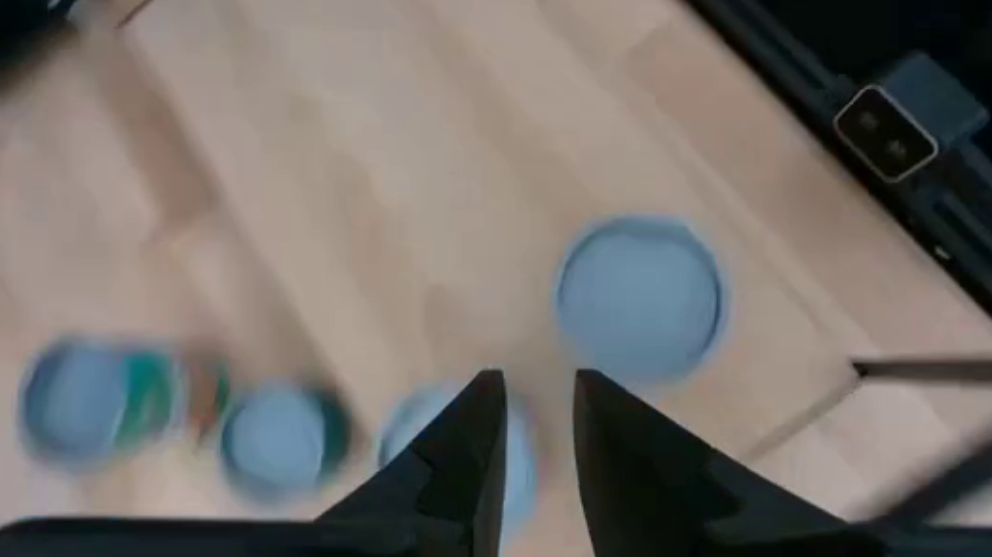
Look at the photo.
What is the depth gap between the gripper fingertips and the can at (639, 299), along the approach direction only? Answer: 125 mm ahead.
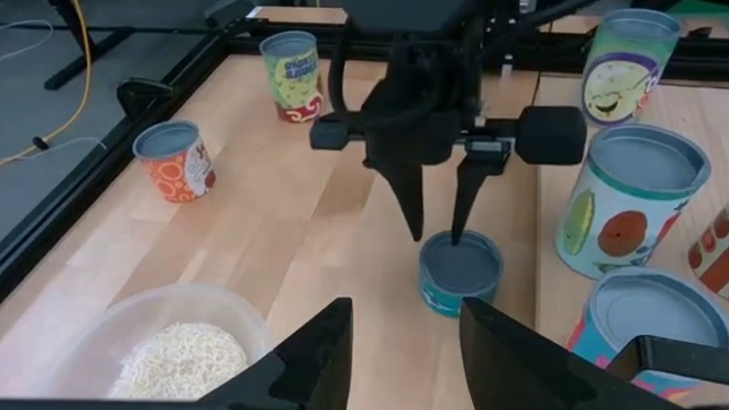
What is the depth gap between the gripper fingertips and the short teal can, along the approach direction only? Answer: 202 mm ahead.
